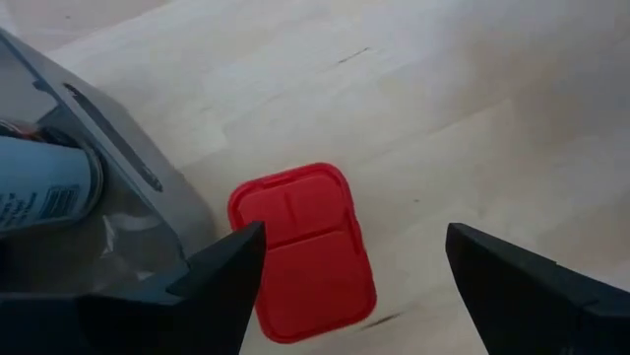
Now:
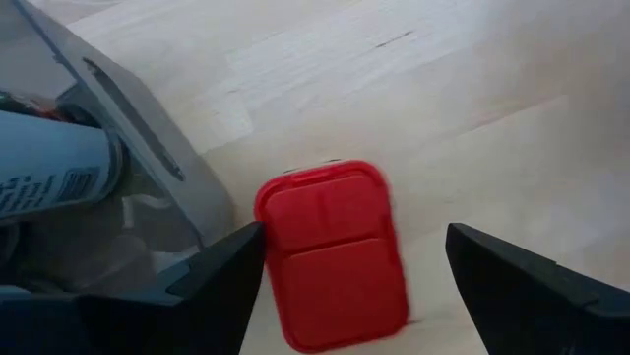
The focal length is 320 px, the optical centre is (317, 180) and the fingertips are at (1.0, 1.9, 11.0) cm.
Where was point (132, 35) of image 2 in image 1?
[110, 61]
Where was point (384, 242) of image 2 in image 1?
[348, 234]
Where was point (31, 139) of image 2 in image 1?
[14, 159]
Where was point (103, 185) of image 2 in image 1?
[85, 202]
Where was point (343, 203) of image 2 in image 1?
[308, 200]
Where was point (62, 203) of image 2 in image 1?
[45, 220]
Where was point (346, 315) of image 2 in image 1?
[314, 302]
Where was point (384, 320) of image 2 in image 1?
[348, 305]
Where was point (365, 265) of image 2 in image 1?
[329, 256]
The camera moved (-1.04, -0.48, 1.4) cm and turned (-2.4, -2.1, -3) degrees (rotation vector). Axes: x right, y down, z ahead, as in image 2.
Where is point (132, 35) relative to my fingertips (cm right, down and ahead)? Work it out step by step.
Match in image 1: (110, 61)
Lens distortion: small
Without the rotation = (110, 61) rotated by (2.4, 2.1, 3) degrees = (130, 38)
Shift in y = 38 - 35 = 3 px, too small to triangulate
Depth by eye ≈ 17.9 cm
Right of the camera ≈ -10.5 cm
Down from the camera ≈ -8.2 cm
From the fingertips = (right, down, depth) - fingertips = (-10.5, -8.2, 17.9) - (1.0, 1.9, 11.0) = (-11.5, -10.1, 6.9) cm
Is that point where the fingertips would close? no
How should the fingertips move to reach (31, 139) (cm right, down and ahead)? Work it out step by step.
Match in image 1: (14, 159)
Lens distortion: small
Without the rotation = (14, 159) rotated by (2.4, 2.1, 3) degrees = (36, 131)
Shift in y = 131 - 139 = -8 px, too small to triangulate
Depth by eye ≈ 11.6 cm
Right of the camera ≈ -10.6 cm
Down from the camera ≈ -1.5 cm
From the fingertips = (right, down, depth) - fingertips = (-10.6, -1.5, 11.6) - (1.0, 1.9, 11.0) = (-11.6, -3.4, 0.6) cm
Is that point where the fingertips would close? no
